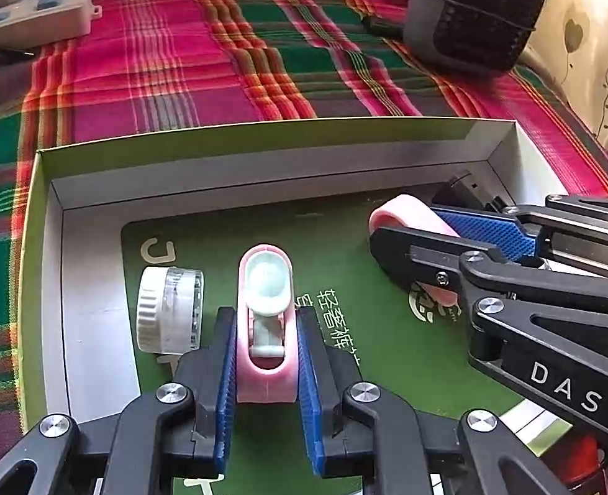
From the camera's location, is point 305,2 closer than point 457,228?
No

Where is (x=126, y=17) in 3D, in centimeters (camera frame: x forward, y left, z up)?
(22.7, 13.1, 17.3)

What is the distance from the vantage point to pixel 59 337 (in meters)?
0.108

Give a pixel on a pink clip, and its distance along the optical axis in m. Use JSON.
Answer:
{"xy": [266, 327], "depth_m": 0.112}

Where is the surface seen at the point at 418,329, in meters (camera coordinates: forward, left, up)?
(0.147, -0.046, -0.033)

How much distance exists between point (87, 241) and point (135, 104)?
0.087m

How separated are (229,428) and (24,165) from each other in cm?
15.1

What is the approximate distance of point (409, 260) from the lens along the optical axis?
136mm

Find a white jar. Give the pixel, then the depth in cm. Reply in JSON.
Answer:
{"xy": [170, 309], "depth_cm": 10.2}

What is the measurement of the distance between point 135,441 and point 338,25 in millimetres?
317

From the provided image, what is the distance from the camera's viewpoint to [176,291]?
0.345 feet

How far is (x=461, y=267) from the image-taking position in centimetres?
11.3

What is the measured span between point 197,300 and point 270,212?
2.44 inches

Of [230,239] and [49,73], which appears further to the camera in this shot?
[49,73]

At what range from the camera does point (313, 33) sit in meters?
0.263

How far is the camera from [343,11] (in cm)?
29.8

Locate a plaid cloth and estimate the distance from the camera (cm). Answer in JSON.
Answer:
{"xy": [164, 72], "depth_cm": 19.7}

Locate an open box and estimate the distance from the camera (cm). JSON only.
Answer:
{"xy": [43, 234], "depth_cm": 10.7}

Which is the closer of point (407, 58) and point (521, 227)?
point (521, 227)

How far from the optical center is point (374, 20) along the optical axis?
28.9 centimetres

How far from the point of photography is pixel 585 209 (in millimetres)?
127
